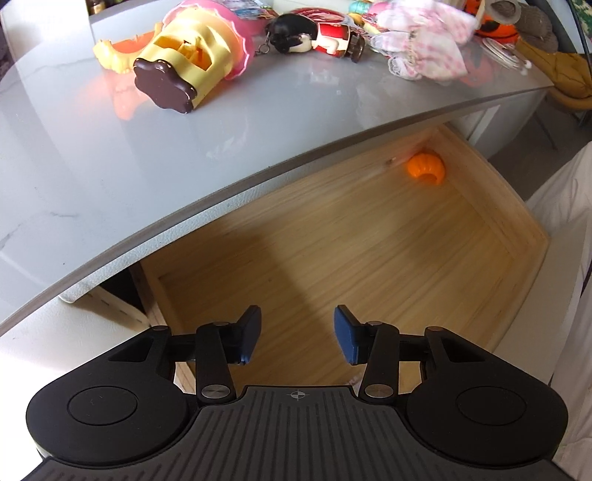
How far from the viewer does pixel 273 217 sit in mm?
288

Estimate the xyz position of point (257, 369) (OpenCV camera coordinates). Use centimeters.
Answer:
(-3.4, 10.4, 22.6)

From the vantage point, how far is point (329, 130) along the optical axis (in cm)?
12.7

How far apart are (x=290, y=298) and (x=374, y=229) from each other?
0.125m

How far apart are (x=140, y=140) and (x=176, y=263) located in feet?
0.470

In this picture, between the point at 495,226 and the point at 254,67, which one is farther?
the point at 495,226

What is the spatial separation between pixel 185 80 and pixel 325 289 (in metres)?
0.220

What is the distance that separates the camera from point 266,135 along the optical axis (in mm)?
120

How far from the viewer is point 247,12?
0.151 meters

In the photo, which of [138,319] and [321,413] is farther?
[138,319]

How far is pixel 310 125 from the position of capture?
127mm

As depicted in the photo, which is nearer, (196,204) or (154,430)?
(154,430)

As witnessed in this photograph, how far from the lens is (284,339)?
0.794 ft

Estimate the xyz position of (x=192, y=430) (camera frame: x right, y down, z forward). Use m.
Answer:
(-0.022, 0.038, 0.047)

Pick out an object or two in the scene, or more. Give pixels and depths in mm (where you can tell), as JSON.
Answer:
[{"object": "grey tabletop", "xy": [111, 148], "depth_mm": 111}, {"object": "wooden drawer", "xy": [370, 259], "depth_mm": 290}, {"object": "black-haired doll keychain", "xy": [315, 37], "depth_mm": 142}, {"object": "crumpled pink cloth", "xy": [426, 48]}]

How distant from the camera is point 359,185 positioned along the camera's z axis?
33.0 cm

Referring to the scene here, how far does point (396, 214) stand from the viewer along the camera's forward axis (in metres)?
0.321

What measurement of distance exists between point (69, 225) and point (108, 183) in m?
0.026
